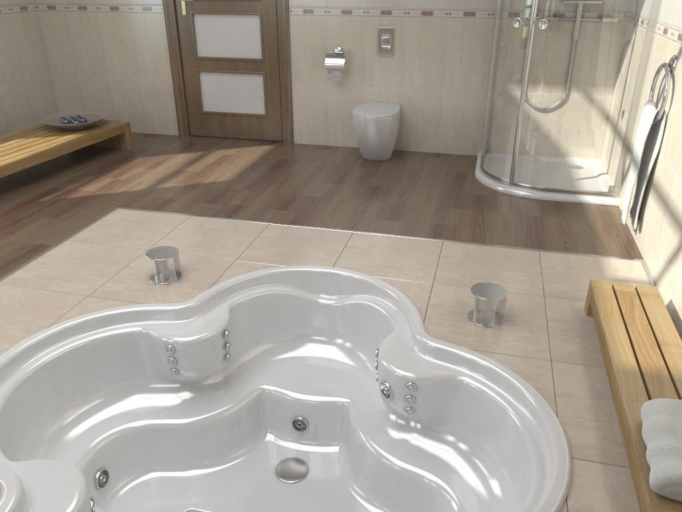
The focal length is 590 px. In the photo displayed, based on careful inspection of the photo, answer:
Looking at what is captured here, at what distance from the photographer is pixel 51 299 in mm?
2642

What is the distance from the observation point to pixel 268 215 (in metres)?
3.55

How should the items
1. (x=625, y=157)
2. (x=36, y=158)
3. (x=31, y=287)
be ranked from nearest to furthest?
(x=31, y=287) < (x=625, y=157) < (x=36, y=158)

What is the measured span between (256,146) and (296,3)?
116 cm

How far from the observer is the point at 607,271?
2.89 meters

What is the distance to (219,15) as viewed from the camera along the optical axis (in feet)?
15.5

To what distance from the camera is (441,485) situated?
2199 mm

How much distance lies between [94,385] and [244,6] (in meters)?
3.29

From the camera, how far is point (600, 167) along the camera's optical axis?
11.9 ft

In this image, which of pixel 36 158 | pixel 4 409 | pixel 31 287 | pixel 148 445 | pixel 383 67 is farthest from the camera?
pixel 383 67

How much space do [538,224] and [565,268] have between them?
558 mm

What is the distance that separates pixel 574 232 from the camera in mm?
3310

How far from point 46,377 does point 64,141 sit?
2.45 metres

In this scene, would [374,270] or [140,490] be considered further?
[374,270]

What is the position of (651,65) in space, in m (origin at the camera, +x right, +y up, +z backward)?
(1.71, 1.05, -3.26)

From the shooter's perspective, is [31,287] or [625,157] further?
[625,157]

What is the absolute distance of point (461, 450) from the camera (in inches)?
90.2

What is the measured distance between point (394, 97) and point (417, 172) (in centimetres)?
73

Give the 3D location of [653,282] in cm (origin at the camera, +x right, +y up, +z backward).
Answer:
(147, -12, -278)

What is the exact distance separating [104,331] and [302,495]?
1.07 meters

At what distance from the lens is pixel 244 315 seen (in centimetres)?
279

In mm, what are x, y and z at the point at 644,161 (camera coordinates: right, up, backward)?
(1600, 500, -3115)

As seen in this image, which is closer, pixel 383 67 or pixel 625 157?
pixel 625 157
